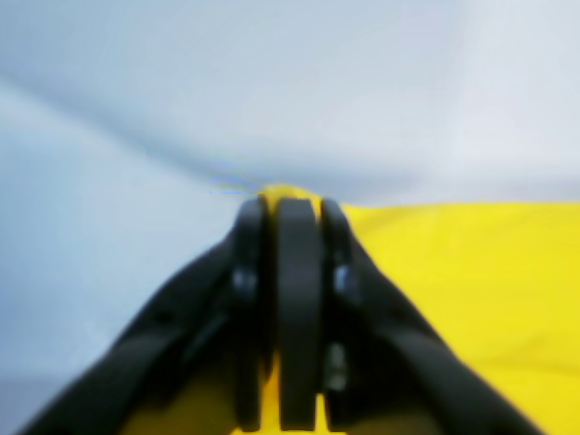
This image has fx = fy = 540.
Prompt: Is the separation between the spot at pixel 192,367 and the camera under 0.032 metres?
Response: no

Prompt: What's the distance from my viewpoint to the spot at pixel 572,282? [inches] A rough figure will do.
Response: 7 inches

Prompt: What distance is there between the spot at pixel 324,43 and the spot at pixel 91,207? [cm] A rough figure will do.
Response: 10 centimetres

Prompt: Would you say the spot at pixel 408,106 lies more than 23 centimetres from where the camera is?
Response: no

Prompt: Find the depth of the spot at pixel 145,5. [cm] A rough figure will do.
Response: 20 centimetres

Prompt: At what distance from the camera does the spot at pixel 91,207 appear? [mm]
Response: 179 millimetres

